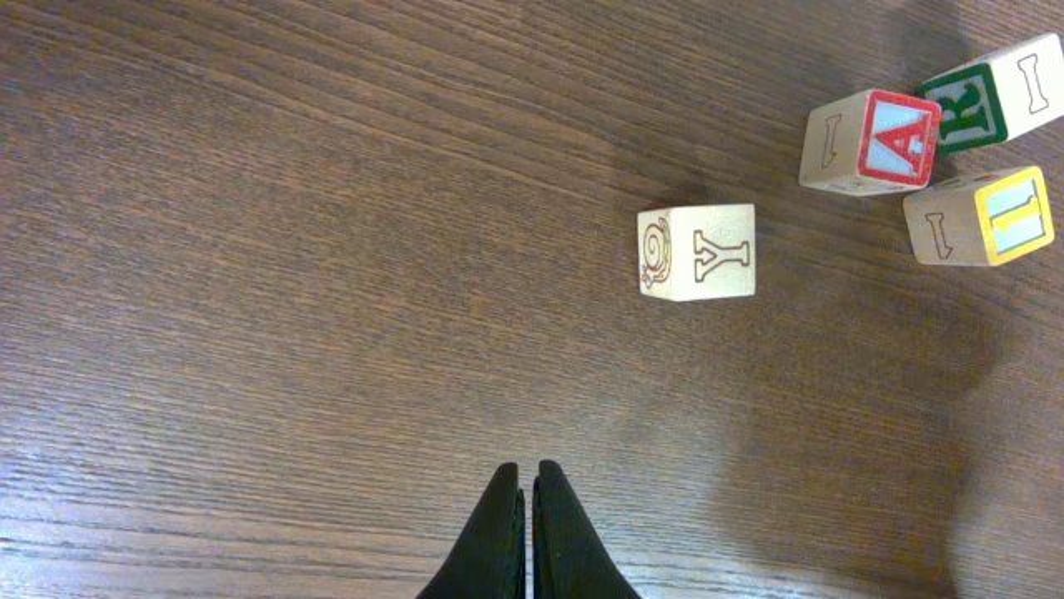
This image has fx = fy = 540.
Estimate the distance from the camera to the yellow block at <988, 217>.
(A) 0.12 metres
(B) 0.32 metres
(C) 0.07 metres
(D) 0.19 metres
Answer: (D)
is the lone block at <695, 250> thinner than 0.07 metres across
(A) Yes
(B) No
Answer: (A)
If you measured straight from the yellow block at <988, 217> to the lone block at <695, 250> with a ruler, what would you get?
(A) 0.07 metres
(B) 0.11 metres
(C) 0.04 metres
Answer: (B)
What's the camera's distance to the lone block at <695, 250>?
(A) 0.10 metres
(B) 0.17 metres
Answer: (B)
